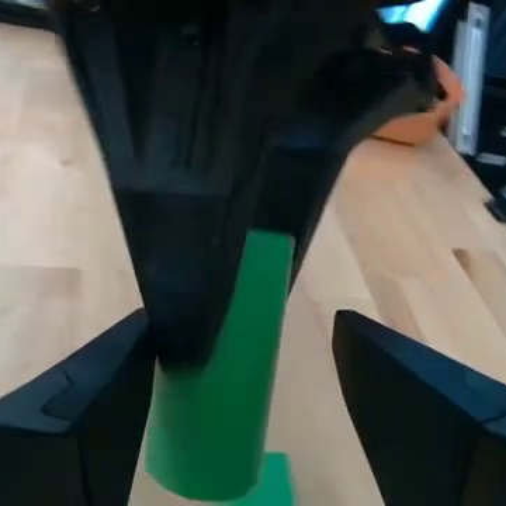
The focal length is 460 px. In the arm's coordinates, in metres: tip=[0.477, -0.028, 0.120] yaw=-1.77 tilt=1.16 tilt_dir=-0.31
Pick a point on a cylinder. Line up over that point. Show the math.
Cylinder: at (222, 387)
Where the gripper would land: (161, 499)
Offset right in the picture ≈ -0.006 m (measured in the arm's xy plane; from this camera angle, the point appears right of the landing spot)
Offset up in the picture ≈ -0.015 m (measured in the arm's xy plane; from this camera angle, the point appears above the landing spot)
Picture right, in the arm's axes = (cos(yaw), sin(yaw)) = (cos(-1.77), sin(-1.77)) = (-0.198, -0.980)
Picture up, in the arm's axes = (-sin(yaw), cos(yaw)) = (0.980, -0.198)
Move = offset right · picture right + offset up · picture up = -0.006 · (-0.198, -0.980) + (-0.015) · (0.980, -0.198) = (-0.014, 0.009) m
New position = tip + move = (0.477, -0.028) + (-0.014, 0.009) = (0.463, -0.019) m
Length of the move = √((-0.014)² + 0.009²) = 0.017 m
Lined up before the move (within 0.02 m)? 0.017 < 0.02, so yes
